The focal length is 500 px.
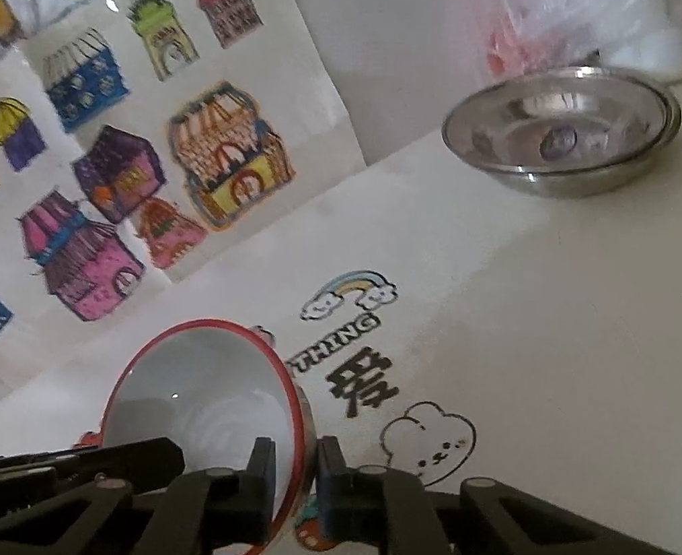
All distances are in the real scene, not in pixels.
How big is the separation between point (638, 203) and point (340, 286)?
191mm

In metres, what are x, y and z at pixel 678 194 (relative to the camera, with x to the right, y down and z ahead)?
(0.203, -0.054, 0.246)

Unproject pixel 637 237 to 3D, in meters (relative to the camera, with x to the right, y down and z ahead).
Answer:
(0.162, -0.026, 0.238)

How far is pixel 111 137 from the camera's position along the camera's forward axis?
1.080ft

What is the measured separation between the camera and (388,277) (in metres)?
0.295

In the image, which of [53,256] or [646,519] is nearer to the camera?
[646,519]

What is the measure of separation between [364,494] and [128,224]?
12.79 inches

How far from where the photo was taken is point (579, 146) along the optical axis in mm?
305

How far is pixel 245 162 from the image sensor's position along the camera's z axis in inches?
14.83

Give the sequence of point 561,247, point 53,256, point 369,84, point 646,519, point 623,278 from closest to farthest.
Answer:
point 646,519
point 623,278
point 561,247
point 53,256
point 369,84

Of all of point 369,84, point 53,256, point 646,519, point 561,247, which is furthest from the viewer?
point 369,84

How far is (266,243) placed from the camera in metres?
0.381

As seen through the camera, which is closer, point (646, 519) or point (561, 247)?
point (646, 519)

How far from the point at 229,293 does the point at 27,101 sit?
0.209m

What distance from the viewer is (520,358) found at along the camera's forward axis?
21.4 cm

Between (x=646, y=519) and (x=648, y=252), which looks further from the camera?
(x=648, y=252)

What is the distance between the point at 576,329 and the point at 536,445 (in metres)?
0.063

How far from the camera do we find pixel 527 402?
0.196 metres

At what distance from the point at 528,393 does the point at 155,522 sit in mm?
171

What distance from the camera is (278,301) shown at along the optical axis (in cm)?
32.0

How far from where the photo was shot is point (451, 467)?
0.614 ft

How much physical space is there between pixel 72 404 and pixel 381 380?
0.237 metres

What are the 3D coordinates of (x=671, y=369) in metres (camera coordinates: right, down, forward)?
(0.142, 0.034, 0.175)
